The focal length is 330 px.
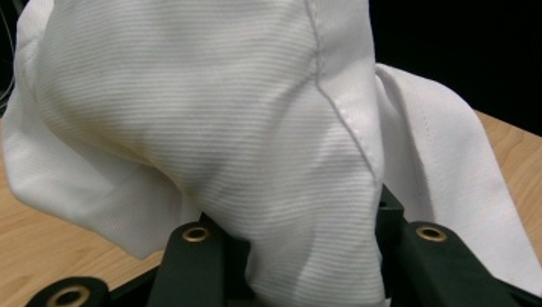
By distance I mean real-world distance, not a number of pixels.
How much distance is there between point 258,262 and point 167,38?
5.2cm

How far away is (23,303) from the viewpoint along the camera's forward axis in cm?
19.2

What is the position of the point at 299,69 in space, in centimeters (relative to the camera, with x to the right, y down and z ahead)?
(0.6, -1.7, 6.9)

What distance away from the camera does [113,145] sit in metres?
0.08

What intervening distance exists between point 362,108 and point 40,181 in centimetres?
9.7

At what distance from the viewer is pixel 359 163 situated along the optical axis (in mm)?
72

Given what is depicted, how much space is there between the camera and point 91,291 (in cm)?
5.9

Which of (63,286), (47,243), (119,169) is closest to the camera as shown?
(63,286)

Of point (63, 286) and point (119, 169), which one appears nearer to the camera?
point (63, 286)

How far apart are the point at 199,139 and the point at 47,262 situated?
0.702 feet

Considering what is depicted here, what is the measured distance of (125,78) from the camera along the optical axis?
0.07 meters

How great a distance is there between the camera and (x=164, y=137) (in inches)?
2.74

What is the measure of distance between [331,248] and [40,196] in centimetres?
8.7

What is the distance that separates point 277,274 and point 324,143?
0.03m

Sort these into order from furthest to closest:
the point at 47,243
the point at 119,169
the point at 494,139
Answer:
the point at 494,139 → the point at 47,243 → the point at 119,169

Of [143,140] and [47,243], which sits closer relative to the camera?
[143,140]

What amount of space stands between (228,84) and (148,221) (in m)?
0.05

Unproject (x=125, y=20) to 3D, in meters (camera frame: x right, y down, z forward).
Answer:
(-0.031, -0.029, 0.071)

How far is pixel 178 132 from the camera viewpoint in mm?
69

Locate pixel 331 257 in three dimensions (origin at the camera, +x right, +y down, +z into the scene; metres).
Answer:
(0.013, 0.023, 0.071)

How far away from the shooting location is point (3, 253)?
0.720 ft

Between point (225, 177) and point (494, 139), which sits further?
point (494, 139)

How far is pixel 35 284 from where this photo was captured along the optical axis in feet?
0.66
